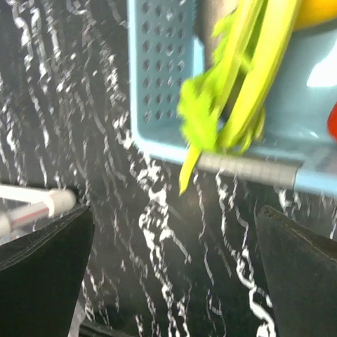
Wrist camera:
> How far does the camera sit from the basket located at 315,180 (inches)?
7.4
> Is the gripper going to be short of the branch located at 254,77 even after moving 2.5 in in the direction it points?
yes
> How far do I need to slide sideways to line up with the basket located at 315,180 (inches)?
right: 3.4
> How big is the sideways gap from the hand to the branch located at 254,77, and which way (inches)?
right: 2.1
